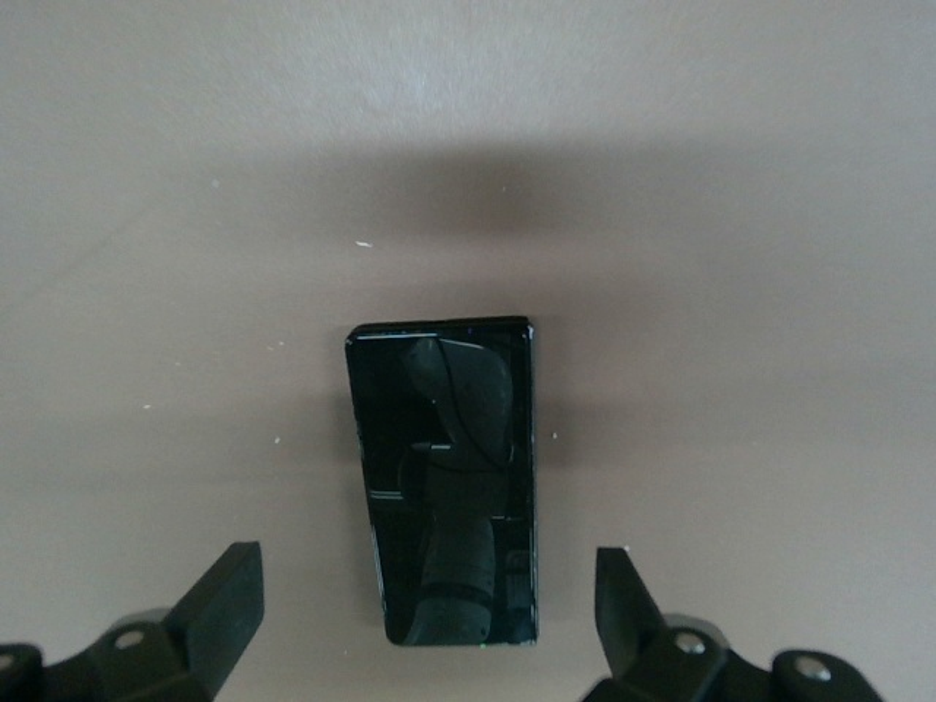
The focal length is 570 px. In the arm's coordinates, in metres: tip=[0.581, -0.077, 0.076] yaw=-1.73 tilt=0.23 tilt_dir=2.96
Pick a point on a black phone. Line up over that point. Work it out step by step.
Black phone: pixel (440, 388)
Where the gripper would land: (443, 448)
Error right in the picture ≈ 0.000 m
Error up in the picture ≈ 0.025 m
Picture right, in the arm's axes = (cos(yaw), sin(yaw)) = (cos(-1.73), sin(-1.73)) = (-0.159, -0.987)
Picture up, in the arm's axes = (-sin(yaw), cos(yaw)) = (0.987, -0.159)
Move = error right × picture right + error up × picture up = 0.000 × (-0.159, -0.987) + 0.025 × (0.987, -0.159) = (0.025, -0.004) m
New position = tip + move = (0.581, -0.077) + (0.025, -0.004) = (0.606, -0.081) m
Length of the move = √(0.025² + (-0.004)²) = 0.025 m
Lined up already (within 0.02 m)? 0.025 ≥ 0.02, so no
